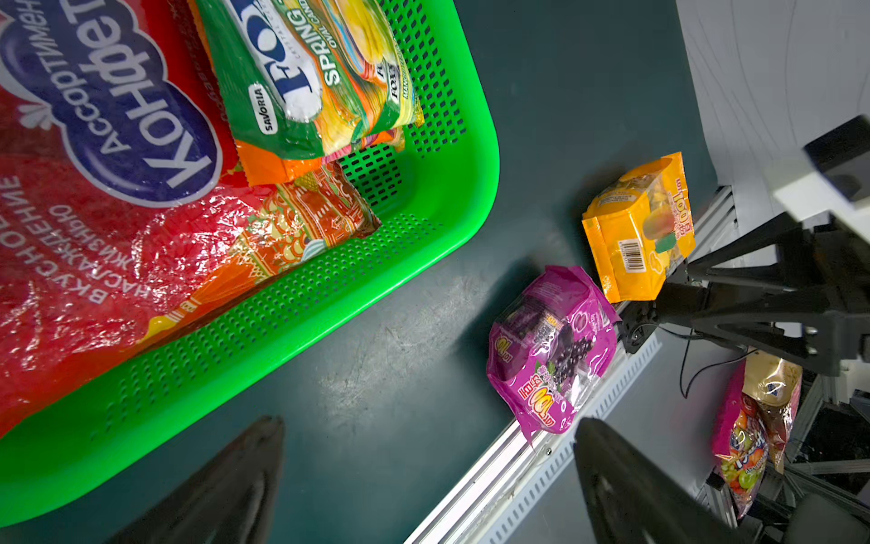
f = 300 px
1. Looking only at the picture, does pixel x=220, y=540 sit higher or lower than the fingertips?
Lower
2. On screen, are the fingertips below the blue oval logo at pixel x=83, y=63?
Yes
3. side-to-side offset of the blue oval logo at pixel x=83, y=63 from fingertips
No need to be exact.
16cm left
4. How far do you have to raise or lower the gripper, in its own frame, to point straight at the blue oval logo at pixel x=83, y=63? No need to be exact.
10cm up
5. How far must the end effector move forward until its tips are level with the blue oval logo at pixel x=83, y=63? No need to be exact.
Approx. 10cm
